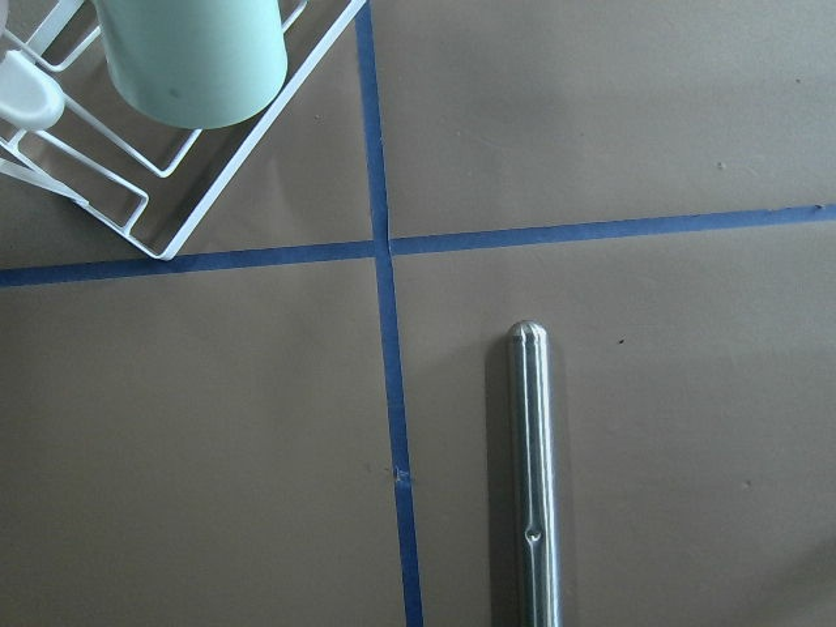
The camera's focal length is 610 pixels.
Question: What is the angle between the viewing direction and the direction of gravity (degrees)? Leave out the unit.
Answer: 3

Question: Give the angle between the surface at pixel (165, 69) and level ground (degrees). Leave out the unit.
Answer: 57

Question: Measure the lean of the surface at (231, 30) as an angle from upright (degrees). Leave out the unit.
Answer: 22

